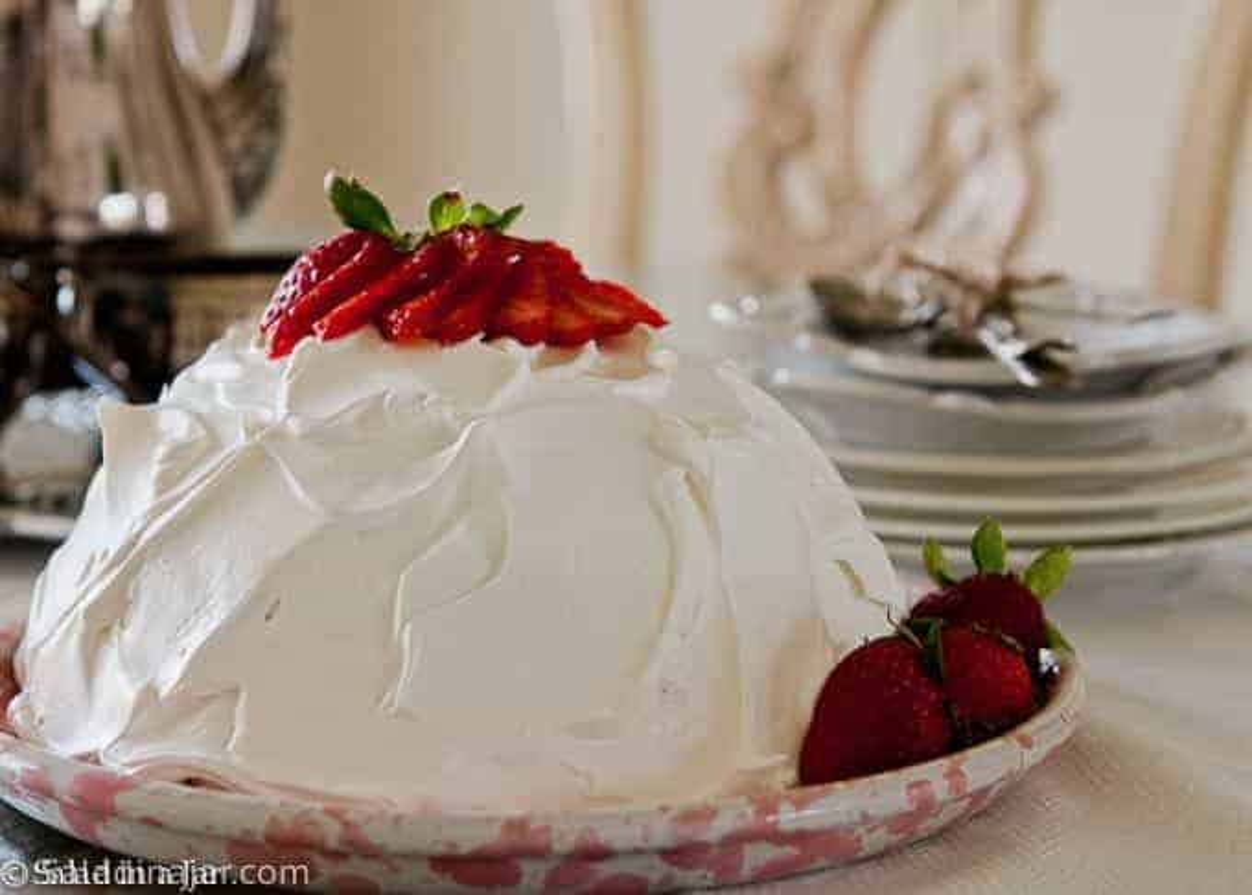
I need to know which is nearer the camera, the whole red strawberry near (995, 590) or the silver spoon near (869, 308). Format: JSON -> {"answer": "whole red strawberry"}
The white dinner plate near (963, 415) — depth? Measure in centimeters. Roughly is fine. Format: JSON -> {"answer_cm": 102}
Estimate the camera's range to the point at (137, 678). Measure in centimeters. Roughly is fine. Format: JSON -> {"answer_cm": 72}
Range to the sliced strawberry near (391, 288)? Measure in centimeters. Roughly is fine. Format: JSON -> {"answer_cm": 77}
